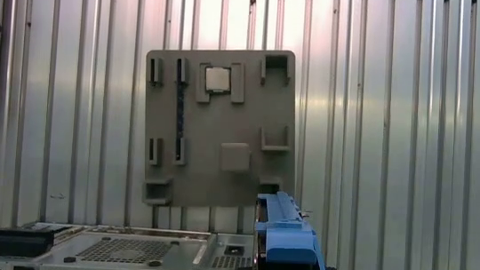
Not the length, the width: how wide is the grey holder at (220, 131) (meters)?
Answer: 0.204 m
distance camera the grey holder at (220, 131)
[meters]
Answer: 0.488 m
